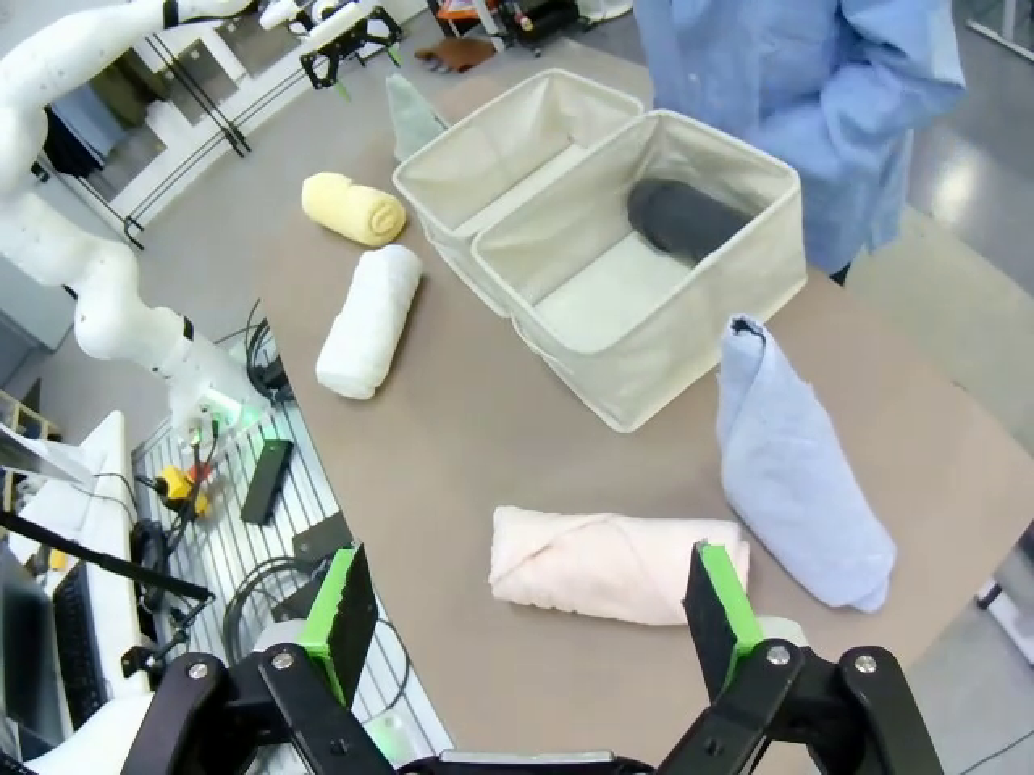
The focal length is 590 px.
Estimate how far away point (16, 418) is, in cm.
252.7
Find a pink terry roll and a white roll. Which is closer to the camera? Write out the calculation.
Pink terry roll: pixel (611, 565), depth ≈ 44.4 cm
White roll: pixel (353, 364), depth ≈ 67.3 cm
Compare the depths: 44.4 < 67.3
Closer to the camera: pink terry roll
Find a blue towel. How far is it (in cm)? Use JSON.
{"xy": [787, 480], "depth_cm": 40.2}
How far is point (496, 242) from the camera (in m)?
0.604
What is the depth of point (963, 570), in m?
0.391
